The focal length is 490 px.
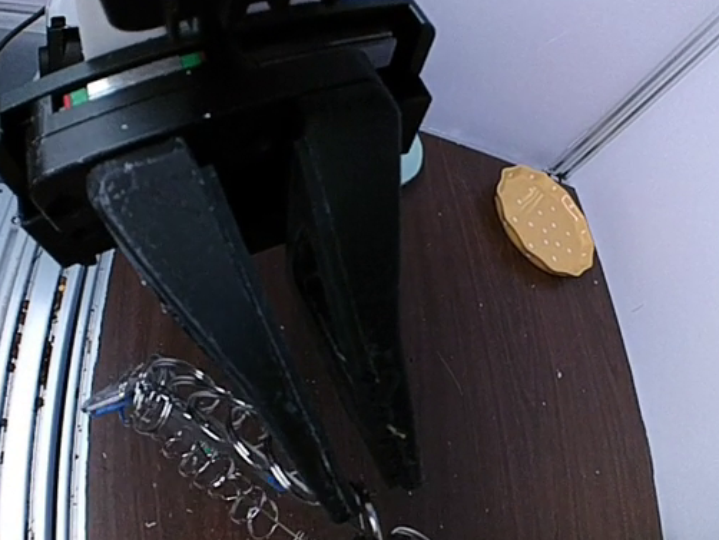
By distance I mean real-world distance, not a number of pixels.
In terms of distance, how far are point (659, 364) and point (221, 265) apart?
720mm

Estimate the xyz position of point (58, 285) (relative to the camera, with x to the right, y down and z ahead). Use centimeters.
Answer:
(-26.4, 1.1, 37.0)

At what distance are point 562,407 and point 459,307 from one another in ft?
0.610

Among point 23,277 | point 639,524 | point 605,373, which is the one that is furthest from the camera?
point 605,373

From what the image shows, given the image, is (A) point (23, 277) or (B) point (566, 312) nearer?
(A) point (23, 277)

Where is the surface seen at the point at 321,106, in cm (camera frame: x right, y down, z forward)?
(-0.7, -2.9, 8.4)

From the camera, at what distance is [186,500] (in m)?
0.336

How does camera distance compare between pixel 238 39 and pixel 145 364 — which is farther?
pixel 145 364

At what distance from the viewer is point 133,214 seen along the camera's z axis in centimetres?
7.3

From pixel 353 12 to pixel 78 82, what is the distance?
5.8 centimetres

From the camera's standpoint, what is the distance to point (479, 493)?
1.462 ft

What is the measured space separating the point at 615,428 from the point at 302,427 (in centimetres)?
63.7

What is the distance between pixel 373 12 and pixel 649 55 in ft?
2.509

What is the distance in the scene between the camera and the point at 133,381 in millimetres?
363

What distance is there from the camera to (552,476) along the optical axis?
493 millimetres

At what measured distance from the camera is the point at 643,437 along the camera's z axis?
1.947ft

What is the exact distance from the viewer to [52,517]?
0.927 feet

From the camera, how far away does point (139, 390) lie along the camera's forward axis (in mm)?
362

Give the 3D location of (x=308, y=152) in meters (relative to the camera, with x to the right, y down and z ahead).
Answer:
(-0.009, -0.020, 0.083)

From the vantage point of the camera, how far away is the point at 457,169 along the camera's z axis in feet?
2.236

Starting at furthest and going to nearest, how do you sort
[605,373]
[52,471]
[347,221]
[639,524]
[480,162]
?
[480,162], [605,373], [639,524], [52,471], [347,221]

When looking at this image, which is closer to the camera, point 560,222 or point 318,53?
point 318,53

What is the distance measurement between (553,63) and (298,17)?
702 millimetres
